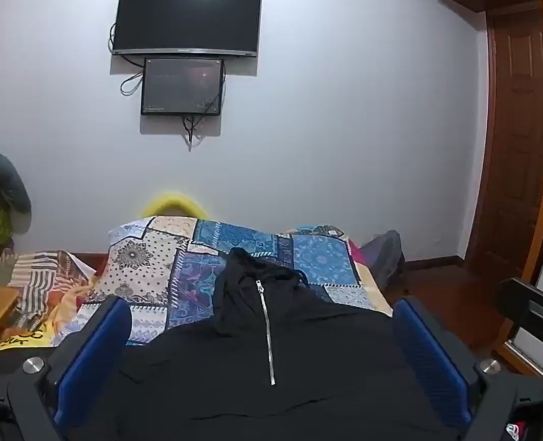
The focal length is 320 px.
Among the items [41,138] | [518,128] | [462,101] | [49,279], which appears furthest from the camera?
[462,101]

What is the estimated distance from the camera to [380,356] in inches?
17.40

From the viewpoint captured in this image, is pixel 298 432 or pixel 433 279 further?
pixel 433 279

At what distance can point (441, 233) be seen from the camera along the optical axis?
83.72 inches

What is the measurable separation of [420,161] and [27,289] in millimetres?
2186

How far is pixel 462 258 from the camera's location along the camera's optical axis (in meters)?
2.195

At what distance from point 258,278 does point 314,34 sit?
1.434 meters

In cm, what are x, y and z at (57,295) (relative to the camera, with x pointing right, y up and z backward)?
(-68.4, -24.6, -81.8)

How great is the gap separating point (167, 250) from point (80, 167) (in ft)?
3.296

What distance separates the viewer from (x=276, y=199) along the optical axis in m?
1.722

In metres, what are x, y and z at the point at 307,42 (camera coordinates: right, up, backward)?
(0.197, 0.951, -1.485)

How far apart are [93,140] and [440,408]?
168.4cm

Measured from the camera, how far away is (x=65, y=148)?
1.344 m

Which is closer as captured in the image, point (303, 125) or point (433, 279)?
point (303, 125)

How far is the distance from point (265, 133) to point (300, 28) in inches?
24.29

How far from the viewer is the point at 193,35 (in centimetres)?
128.7

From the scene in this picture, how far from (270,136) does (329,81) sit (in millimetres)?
454

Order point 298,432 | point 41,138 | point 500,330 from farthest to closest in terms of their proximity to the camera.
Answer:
point 41,138
point 500,330
point 298,432

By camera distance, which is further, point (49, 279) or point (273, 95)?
point (273, 95)

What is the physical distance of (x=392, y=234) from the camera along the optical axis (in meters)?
1.673

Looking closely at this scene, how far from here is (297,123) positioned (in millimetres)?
1618

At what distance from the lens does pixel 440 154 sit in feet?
6.283

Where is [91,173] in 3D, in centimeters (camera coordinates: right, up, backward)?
(-93.1, 23.6, -142.7)
